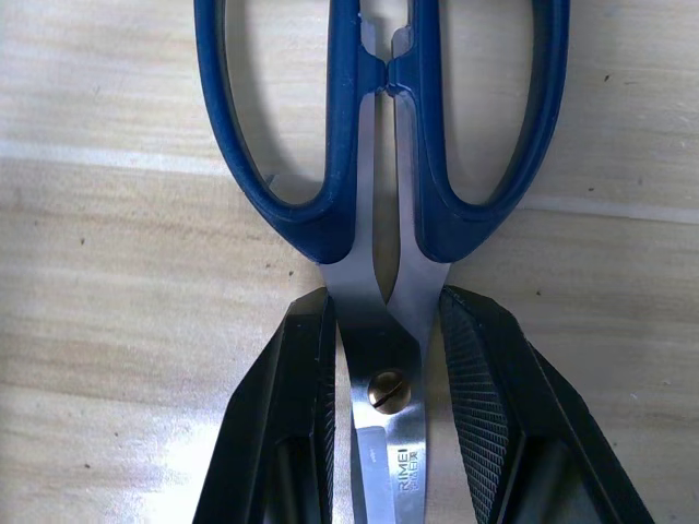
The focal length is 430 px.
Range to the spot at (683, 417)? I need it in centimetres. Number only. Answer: 10.8
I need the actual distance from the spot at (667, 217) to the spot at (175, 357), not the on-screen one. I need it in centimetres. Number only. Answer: 13.2
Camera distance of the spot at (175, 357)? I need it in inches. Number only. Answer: 4.4
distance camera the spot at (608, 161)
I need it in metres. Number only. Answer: 0.109
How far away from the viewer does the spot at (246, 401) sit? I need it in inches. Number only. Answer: 2.6
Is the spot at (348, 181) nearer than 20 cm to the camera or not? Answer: Yes
